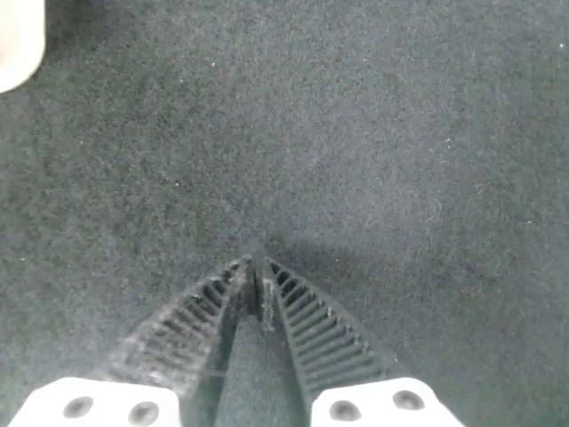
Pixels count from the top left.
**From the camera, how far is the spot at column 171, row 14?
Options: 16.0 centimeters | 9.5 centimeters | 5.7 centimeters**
16.0 centimeters

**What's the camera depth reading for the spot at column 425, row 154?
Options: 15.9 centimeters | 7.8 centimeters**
15.9 centimeters

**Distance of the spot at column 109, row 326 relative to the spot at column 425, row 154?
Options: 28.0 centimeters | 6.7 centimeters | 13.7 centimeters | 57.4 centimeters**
13.7 centimeters

